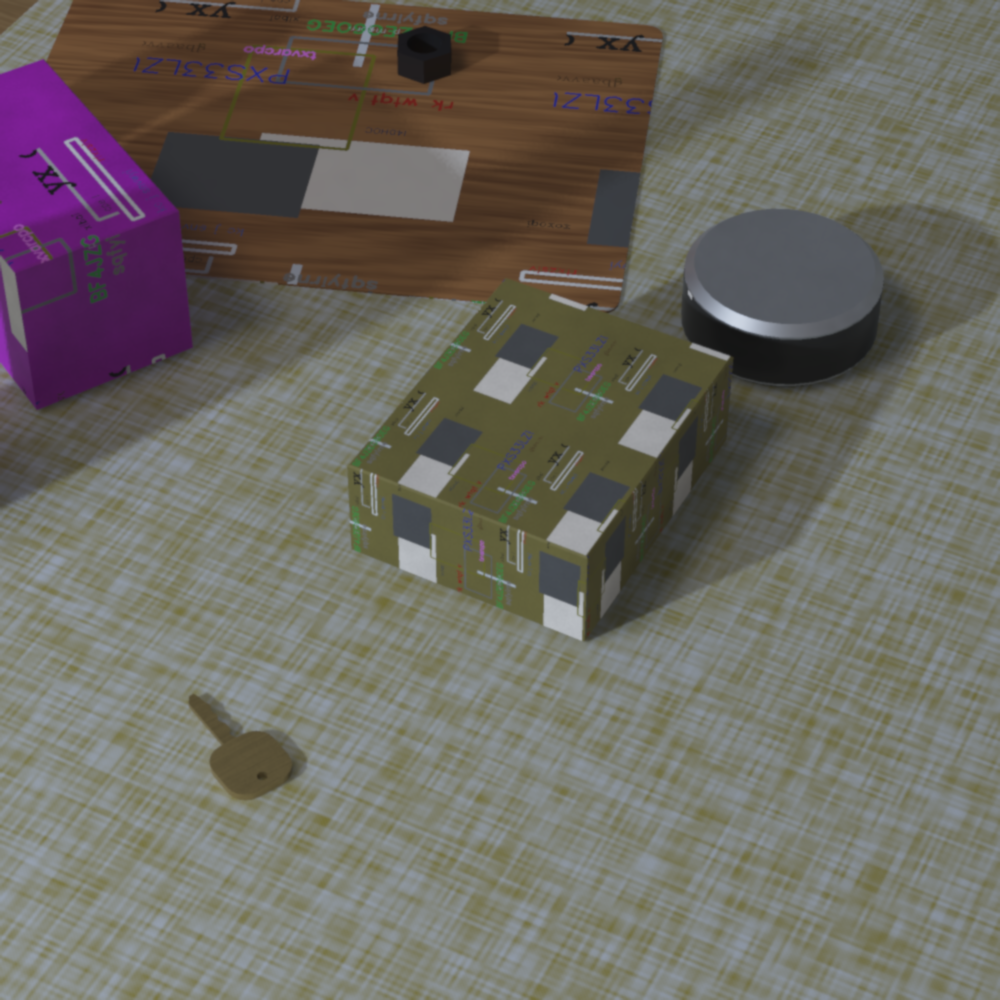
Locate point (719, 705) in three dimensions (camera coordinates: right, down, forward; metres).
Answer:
(0.083, 0.078, 1.017)

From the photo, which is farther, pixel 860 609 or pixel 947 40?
pixel 947 40

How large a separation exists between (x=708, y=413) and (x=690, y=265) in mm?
93

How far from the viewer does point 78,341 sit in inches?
44.08

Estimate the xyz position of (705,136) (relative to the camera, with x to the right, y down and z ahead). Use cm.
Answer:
(9.7, -17.1, 127.0)

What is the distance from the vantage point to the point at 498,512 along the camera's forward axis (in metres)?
1.02

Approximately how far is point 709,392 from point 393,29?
34.5cm

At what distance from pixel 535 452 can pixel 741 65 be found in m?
0.34

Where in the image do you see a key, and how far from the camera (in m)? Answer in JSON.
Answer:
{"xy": [243, 757], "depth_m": 0.994}

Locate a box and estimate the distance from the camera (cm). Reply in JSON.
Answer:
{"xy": [80, 247], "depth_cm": 108.9}

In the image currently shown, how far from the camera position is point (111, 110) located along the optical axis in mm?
1281

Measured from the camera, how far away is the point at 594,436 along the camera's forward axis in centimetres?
105.4

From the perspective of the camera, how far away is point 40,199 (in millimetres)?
1111

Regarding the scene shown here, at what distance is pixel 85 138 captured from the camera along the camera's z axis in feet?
3.74

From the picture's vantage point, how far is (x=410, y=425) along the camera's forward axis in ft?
3.47

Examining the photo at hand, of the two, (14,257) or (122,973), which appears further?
(14,257)

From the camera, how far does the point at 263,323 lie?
117.3 centimetres

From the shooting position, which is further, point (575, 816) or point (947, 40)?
point (947, 40)

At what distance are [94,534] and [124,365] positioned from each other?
94 millimetres
